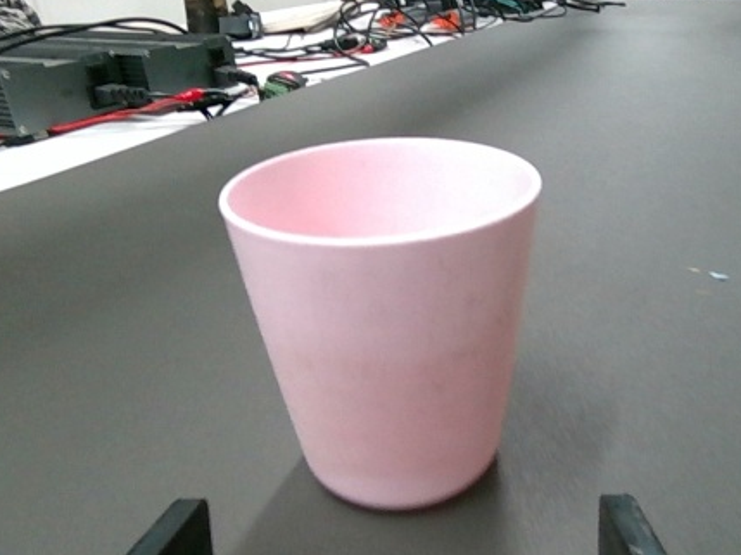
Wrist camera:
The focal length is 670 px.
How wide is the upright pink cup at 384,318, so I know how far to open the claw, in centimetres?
6.2 cm.

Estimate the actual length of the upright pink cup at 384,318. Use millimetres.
99 mm.

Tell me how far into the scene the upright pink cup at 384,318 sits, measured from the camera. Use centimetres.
13.7 cm.

